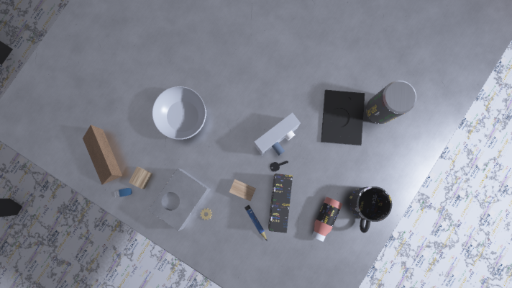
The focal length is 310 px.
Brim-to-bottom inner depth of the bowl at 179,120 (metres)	0.036
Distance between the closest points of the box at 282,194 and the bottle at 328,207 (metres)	0.066
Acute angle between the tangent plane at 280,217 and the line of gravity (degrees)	90
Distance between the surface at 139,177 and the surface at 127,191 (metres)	0.047
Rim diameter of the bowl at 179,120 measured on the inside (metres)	0.124
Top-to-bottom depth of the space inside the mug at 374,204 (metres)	0.064
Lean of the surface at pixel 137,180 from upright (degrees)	90
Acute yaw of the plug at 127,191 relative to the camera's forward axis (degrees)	78
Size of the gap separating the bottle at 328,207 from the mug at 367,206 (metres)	0.021
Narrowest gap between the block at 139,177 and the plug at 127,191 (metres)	0.013
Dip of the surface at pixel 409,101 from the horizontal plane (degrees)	1
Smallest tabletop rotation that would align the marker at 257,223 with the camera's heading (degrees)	30
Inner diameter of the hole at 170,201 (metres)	0.042
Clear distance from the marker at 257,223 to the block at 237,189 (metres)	0.010
